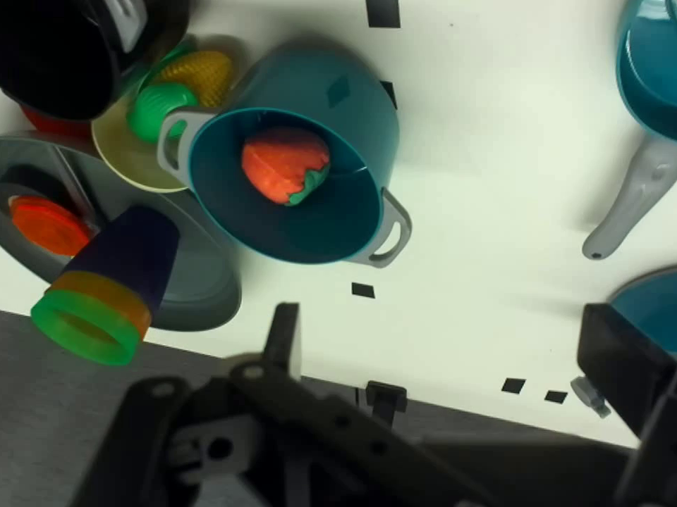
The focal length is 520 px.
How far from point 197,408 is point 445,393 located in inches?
20.06

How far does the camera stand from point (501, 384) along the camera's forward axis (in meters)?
0.54

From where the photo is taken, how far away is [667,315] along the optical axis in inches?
14.11

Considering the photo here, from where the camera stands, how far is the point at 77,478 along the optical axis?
1.01m

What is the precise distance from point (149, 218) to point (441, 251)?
24.3 centimetres

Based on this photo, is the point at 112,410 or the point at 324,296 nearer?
the point at 324,296

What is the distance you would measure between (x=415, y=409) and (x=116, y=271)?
26.14 inches

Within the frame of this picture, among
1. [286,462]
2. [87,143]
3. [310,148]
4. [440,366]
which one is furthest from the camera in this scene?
[440,366]

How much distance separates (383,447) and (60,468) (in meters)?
1.15

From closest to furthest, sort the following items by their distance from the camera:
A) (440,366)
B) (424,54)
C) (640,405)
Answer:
(640,405)
(424,54)
(440,366)

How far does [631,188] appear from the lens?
303 mm

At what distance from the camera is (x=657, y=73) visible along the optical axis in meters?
0.27

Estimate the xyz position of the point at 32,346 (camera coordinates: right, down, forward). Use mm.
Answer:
(-700, 214, 1180)

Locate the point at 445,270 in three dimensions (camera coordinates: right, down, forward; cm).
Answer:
(8.9, 1.4, 43.3)

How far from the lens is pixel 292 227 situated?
1.148 ft

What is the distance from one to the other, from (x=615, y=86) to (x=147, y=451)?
0.987 ft

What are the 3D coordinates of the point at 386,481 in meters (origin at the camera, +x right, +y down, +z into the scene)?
(0.007, 0.034, 0.077)

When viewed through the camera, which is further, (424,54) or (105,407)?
(105,407)

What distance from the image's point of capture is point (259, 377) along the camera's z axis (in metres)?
0.11

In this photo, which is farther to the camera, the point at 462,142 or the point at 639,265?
the point at 639,265

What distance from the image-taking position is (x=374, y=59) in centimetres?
31.2

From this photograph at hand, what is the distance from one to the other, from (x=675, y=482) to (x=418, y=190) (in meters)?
0.31

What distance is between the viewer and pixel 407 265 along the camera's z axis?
0.44 meters
